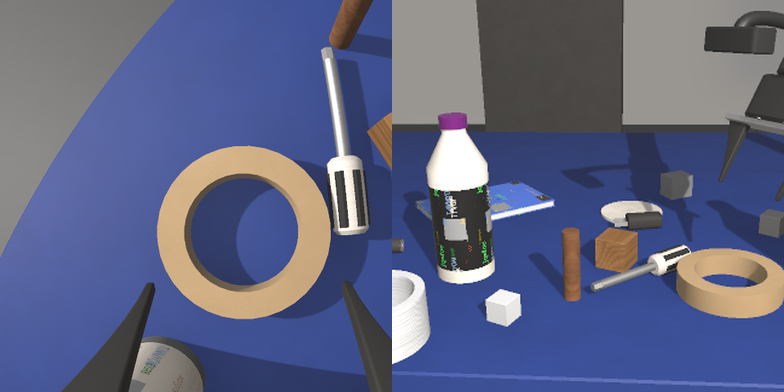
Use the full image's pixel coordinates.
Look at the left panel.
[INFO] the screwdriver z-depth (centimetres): 22.1
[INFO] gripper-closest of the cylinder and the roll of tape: roll of tape
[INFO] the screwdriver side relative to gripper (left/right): right
